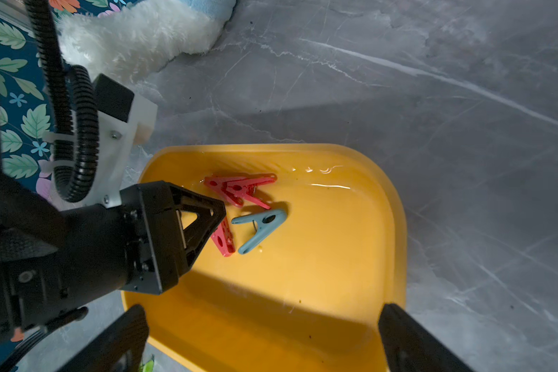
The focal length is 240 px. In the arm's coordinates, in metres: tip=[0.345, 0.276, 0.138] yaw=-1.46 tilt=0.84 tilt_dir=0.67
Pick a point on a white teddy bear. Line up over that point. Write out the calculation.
White teddy bear: at (141, 39)
Spot straight below the gripper: (334, 277)
Error right in the image ≈ -0.152 m
Error up in the image ≈ 0.209 m
Image right, in the arm's axes = (cos(yaw), sin(yaw)) = (cos(-1.46), sin(-1.46)) = (0.111, -0.994)
Image up, in the arm's axes = (-sin(yaw), cos(yaw)) = (0.994, 0.111)
Move = error right · image right + error up · image up = -0.152 · (0.111, -0.994) + 0.209 · (0.994, 0.111) = (0.191, 0.174) m
New position = tip + move = (0.345, 0.276) + (0.191, 0.174) = (0.536, 0.450) m
Length of the move = √(0.191² + 0.174²) = 0.258 m
Already lined up (within 0.02 m)? 0.258 ≥ 0.02, so no
